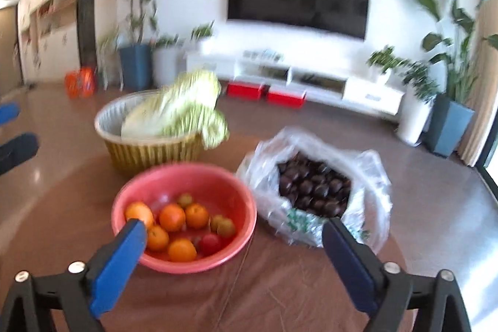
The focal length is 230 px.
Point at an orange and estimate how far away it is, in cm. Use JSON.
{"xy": [172, 216], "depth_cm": 29.8}
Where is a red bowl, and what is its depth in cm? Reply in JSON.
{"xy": [213, 186], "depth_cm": 36.0}
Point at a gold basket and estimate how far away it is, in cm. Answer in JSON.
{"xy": [133, 156], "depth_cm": 37.4}
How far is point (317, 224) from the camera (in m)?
0.278
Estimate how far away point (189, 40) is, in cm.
219.0
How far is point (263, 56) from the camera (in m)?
1.991
